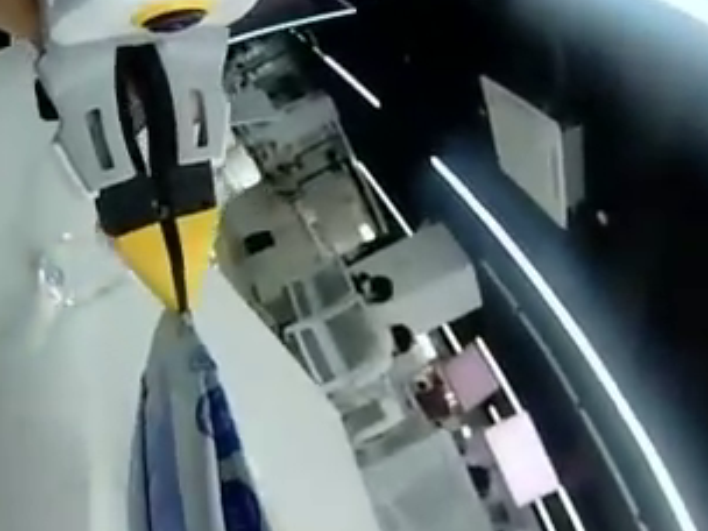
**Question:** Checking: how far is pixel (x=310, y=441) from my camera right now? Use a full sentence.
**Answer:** The z-distance from the camera to pixel (x=310, y=441) is 80.3 centimeters.

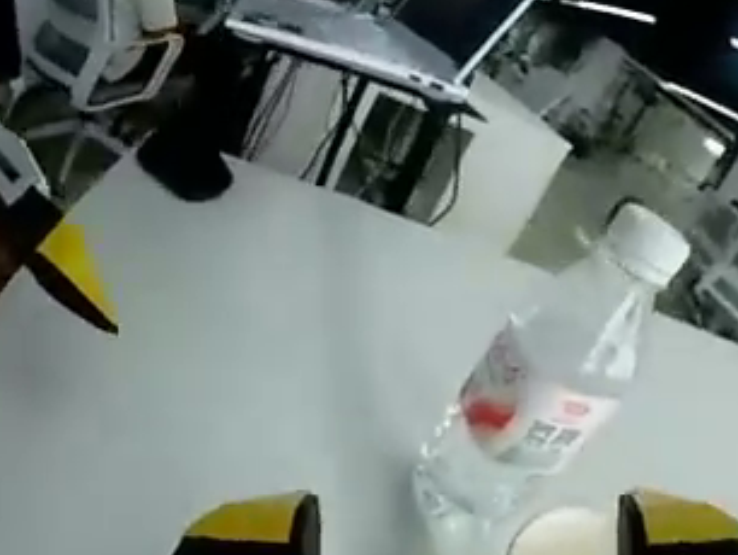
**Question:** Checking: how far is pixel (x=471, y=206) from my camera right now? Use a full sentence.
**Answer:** The z-distance from the camera to pixel (x=471, y=206) is 197.0 centimeters.

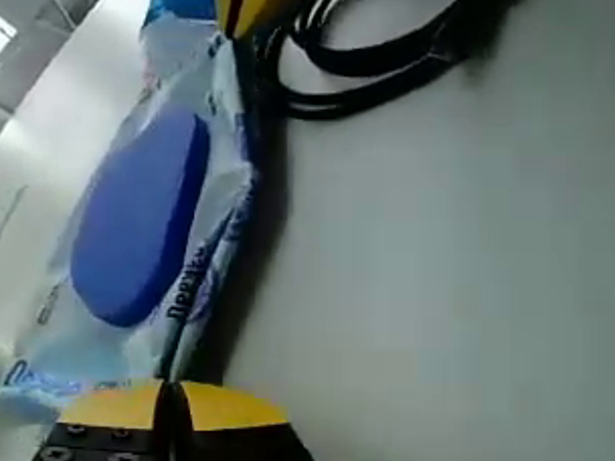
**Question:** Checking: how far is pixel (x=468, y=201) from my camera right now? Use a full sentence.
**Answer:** The z-distance from the camera to pixel (x=468, y=201) is 11.9 centimeters.

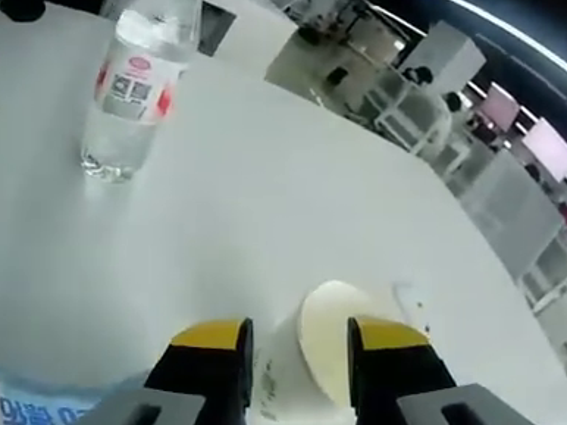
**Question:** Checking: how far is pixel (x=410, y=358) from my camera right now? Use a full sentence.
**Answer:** The z-distance from the camera to pixel (x=410, y=358) is 8.2 centimeters.

